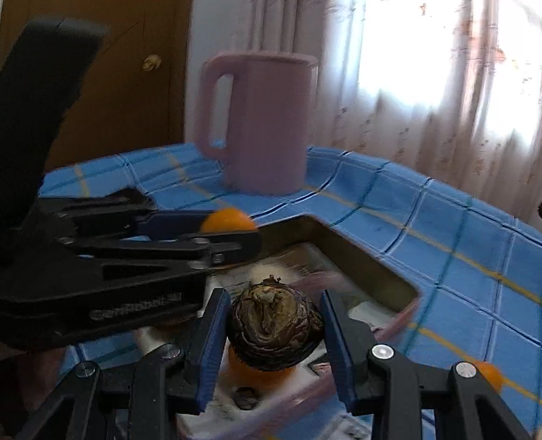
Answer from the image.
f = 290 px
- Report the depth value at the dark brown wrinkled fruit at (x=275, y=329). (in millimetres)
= 100
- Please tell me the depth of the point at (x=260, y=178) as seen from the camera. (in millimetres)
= 426
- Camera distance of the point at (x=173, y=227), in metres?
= 0.169
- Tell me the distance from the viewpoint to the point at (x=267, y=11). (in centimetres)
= 77.9
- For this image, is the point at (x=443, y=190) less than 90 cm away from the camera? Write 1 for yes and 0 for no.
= 1
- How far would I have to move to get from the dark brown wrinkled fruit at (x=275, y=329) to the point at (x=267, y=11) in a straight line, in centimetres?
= 100.5
